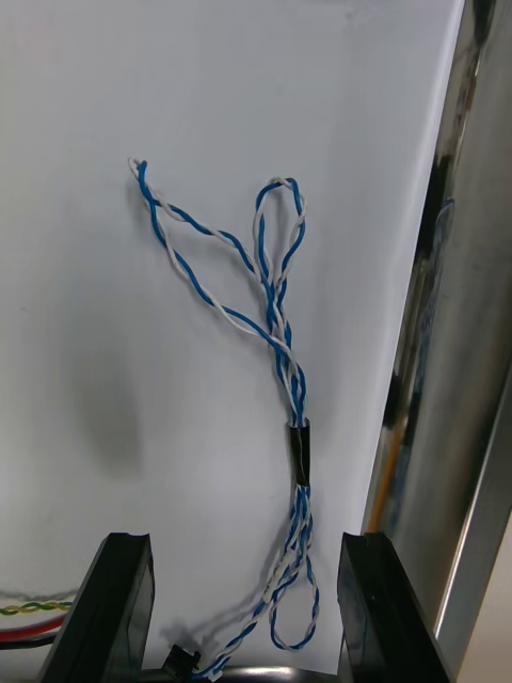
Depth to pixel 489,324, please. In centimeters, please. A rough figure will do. 9 cm.
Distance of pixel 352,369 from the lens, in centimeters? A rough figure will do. 12 cm or so.
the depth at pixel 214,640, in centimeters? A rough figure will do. About 14 cm from the camera.
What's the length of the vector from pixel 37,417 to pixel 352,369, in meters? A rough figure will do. Close to 0.09 m.
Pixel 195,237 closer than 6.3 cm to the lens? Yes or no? No.
